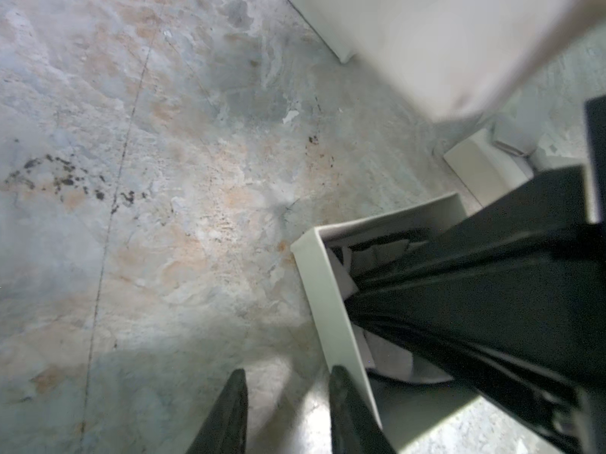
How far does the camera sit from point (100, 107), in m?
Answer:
Approximately 0.105 metres.
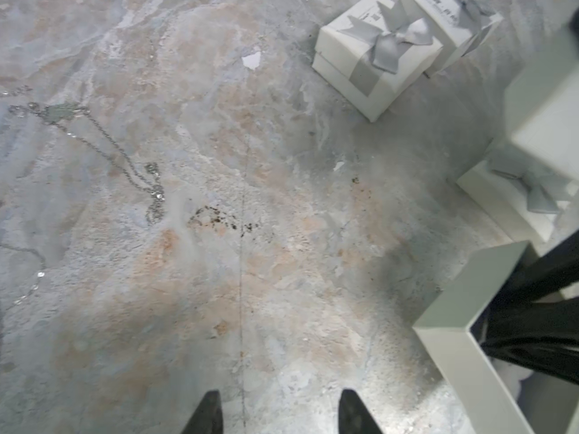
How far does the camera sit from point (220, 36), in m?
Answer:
Approximately 0.258 metres.
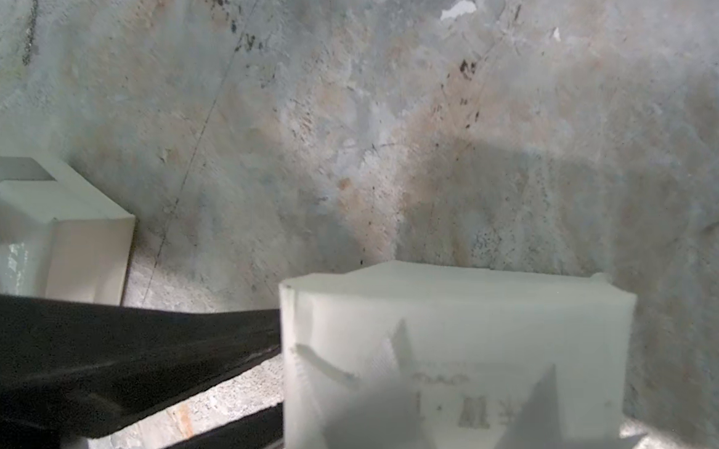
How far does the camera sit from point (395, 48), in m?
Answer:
Approximately 0.144 metres.
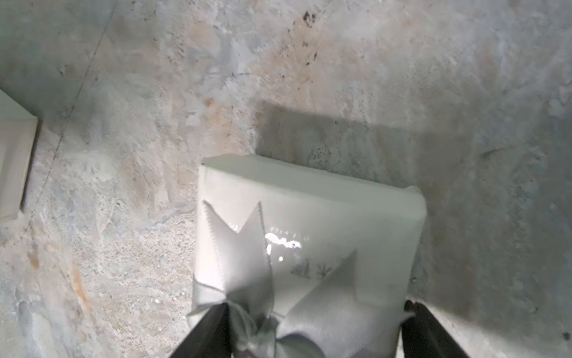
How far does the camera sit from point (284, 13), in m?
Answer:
Approximately 0.115 metres.
